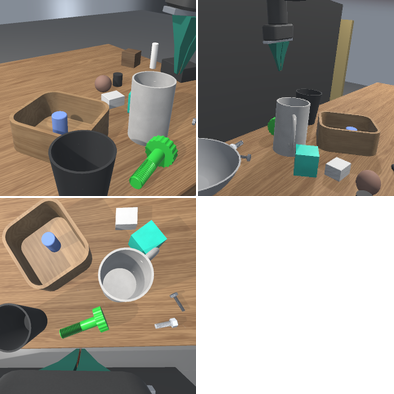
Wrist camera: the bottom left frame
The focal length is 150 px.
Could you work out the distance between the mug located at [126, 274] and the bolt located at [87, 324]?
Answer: 12.9 cm.
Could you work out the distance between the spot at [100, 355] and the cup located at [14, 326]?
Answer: 75.7 cm.
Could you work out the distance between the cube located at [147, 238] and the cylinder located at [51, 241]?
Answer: 17.8 cm.
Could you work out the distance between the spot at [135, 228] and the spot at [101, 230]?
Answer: 6.9 cm.
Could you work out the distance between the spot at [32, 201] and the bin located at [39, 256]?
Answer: 13.3 cm.
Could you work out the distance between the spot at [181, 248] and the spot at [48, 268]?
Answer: 27.7 cm.
